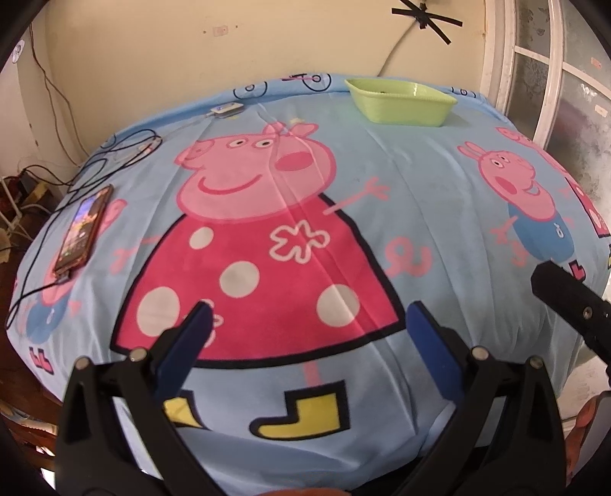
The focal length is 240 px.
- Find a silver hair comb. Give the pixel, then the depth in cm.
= Not in view
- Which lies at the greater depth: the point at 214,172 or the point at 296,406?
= point at 214,172
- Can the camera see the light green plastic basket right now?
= Yes
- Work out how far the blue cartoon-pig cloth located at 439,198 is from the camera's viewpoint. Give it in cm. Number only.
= 19.4
